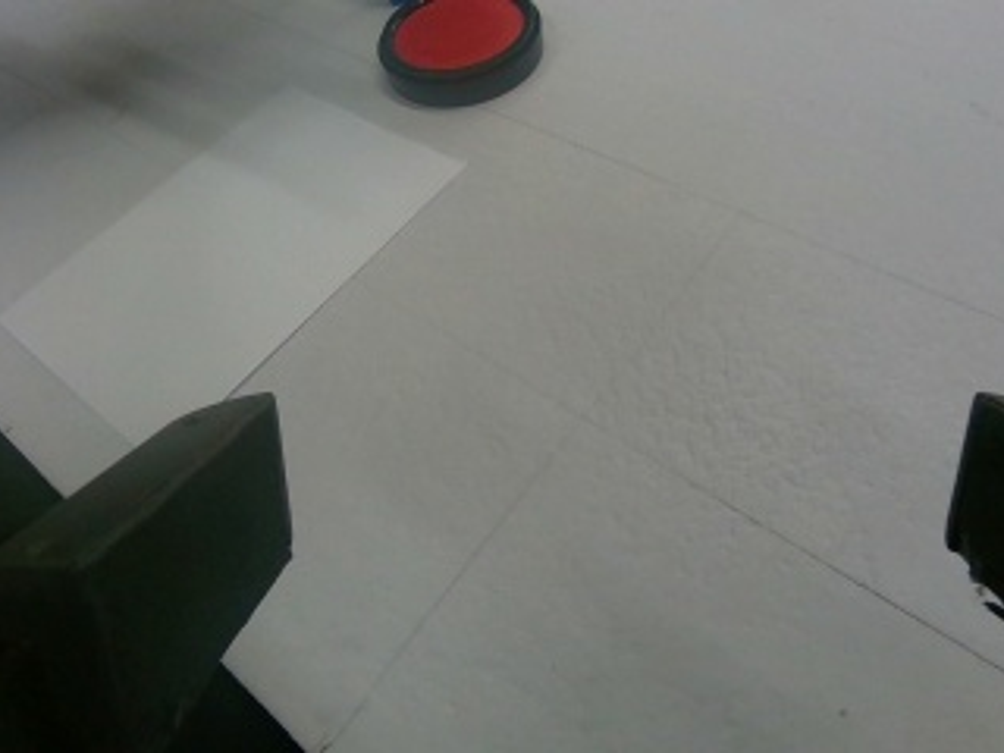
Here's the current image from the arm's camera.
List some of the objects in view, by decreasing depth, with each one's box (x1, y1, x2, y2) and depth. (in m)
red and black button: [380, 0, 543, 107]; 0.277 m
white paper sheet: [0, 91, 461, 442]; 0.235 m

